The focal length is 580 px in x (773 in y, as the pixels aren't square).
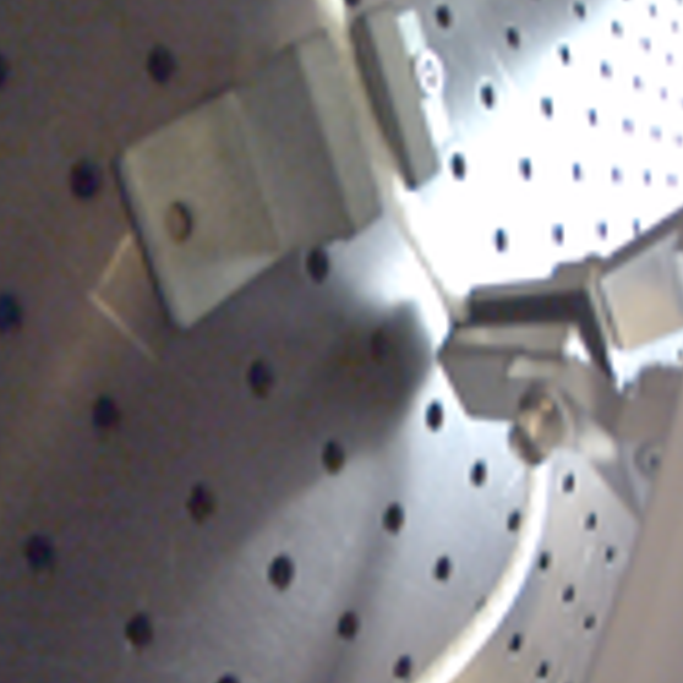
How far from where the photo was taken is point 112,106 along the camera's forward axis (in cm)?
10.5

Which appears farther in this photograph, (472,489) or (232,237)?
(472,489)

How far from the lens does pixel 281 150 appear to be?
4.39 inches

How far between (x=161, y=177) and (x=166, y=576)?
0.062 metres

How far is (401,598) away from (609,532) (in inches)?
5.00

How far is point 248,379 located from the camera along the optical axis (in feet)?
0.447

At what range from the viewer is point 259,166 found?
120mm

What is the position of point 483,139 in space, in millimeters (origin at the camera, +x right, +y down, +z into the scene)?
(44, -48, 172)

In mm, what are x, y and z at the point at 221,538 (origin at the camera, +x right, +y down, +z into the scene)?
(-26, 32, 121)

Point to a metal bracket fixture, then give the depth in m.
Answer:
(237, 188), 0.119 m

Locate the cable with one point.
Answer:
(516,581)

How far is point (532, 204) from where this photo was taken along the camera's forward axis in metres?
0.188

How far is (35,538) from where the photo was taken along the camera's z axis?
10.4 cm

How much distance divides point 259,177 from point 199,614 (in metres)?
0.073

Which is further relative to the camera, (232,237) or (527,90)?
(527,90)

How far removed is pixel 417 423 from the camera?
0.512ft

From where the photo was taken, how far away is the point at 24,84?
94mm

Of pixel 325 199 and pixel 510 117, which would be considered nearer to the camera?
pixel 325 199
